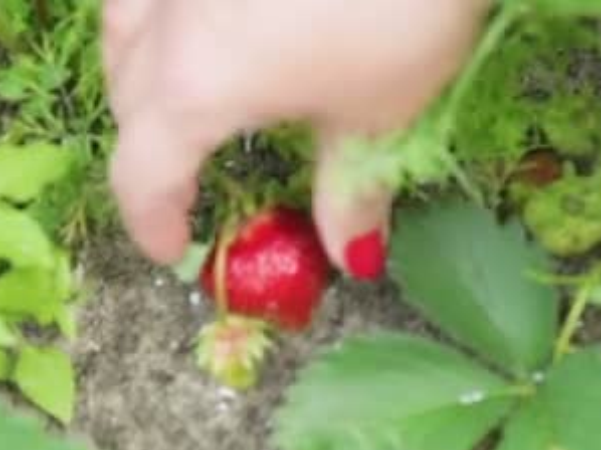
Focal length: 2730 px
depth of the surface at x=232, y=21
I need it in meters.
0.552
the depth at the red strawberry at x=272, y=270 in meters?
0.615
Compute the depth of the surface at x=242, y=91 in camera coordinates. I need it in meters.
0.556
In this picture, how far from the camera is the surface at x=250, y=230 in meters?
0.622
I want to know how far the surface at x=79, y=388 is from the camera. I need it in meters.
0.642
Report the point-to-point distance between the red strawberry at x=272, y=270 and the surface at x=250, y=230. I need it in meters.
0.013
